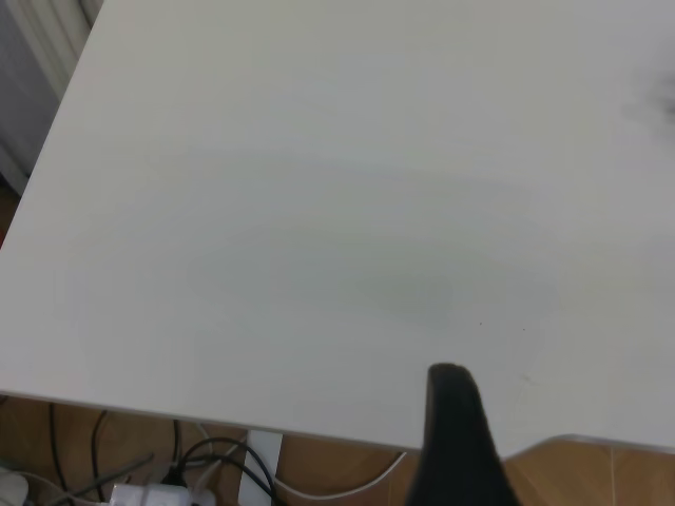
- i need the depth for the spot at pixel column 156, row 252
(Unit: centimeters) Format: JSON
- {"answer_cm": 52.6}
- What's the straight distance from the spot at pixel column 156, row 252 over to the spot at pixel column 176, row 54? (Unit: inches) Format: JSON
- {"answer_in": 8.4}
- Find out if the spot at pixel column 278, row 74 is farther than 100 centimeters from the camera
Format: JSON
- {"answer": false}
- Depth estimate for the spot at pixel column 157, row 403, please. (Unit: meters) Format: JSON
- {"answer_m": 0.471}
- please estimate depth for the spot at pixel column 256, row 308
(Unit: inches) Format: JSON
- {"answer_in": 19.8}
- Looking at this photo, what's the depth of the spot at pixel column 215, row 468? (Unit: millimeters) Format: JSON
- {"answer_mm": 1537}
